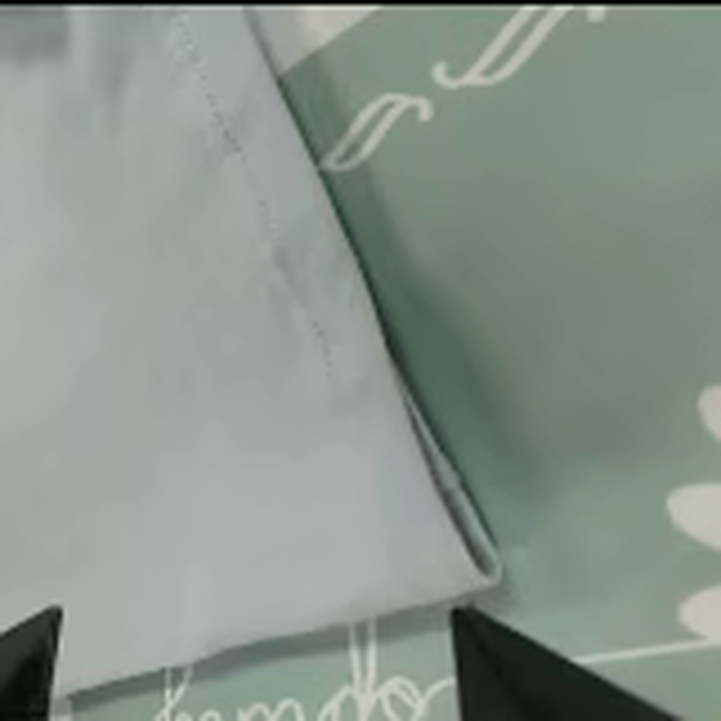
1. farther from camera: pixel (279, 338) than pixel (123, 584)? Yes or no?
No
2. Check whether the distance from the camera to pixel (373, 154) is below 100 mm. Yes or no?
No
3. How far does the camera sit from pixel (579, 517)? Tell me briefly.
Looks like 209 mm.
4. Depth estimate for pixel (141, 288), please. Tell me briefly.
Depth: 268 mm.
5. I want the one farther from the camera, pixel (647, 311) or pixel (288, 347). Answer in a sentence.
My answer is pixel (288, 347).
